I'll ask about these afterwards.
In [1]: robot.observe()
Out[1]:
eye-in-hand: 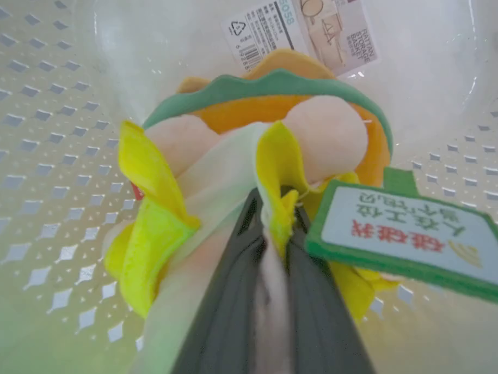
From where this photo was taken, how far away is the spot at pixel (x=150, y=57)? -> 183 millimeters
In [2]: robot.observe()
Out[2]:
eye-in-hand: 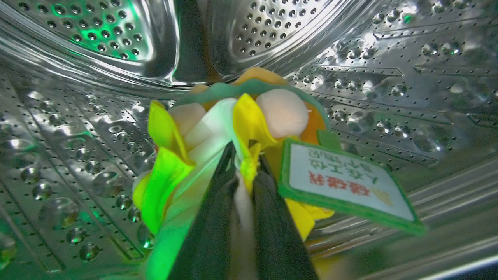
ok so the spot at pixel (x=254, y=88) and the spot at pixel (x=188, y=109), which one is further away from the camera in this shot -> The spot at pixel (x=254, y=88)
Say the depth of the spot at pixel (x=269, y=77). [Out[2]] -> 149 millimeters
